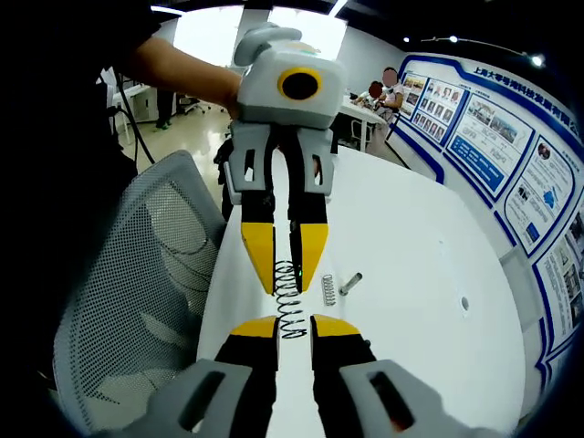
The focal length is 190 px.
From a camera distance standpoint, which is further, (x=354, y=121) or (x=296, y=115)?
(x=354, y=121)

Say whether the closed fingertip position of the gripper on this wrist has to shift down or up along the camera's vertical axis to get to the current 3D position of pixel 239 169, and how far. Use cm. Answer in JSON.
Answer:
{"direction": "up", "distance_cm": 10.1}

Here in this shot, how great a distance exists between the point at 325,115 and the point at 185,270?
289 millimetres

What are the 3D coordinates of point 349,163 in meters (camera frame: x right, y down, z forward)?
(0.195, -0.226, 0.654)

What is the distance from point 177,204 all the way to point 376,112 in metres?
2.609

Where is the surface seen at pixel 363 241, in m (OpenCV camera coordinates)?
(0.149, 0.033, 0.400)

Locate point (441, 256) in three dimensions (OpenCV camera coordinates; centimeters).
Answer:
(41.6, 8.8, 42.9)

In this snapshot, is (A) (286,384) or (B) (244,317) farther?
(B) (244,317)

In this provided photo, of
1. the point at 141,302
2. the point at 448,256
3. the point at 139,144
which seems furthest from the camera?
the point at 139,144

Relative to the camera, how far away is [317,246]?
133 mm

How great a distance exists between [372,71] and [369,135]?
2.603 meters

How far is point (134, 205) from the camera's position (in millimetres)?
181

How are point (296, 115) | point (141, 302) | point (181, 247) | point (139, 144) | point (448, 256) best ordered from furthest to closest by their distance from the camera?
point (139, 144)
point (448, 256)
point (181, 247)
point (141, 302)
point (296, 115)

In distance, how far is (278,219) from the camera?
15.34 inches

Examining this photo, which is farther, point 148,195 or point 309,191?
point 148,195

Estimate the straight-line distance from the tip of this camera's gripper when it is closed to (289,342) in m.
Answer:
0.147

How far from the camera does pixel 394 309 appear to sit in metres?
0.298

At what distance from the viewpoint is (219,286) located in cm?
26.6

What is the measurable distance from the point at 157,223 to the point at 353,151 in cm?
77.1

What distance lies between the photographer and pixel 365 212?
0.473 meters

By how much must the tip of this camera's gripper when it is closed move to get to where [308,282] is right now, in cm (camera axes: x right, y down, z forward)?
(0.6, -2.2, 0.6)

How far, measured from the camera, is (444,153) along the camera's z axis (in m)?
2.034

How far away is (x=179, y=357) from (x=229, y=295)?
0.471 ft

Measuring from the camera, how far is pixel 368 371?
1.94 inches

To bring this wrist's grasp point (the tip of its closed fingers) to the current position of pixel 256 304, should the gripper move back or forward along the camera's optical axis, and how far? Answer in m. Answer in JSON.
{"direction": "forward", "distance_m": 0.137}

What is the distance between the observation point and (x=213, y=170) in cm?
175.7

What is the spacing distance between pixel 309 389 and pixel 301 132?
297 mm
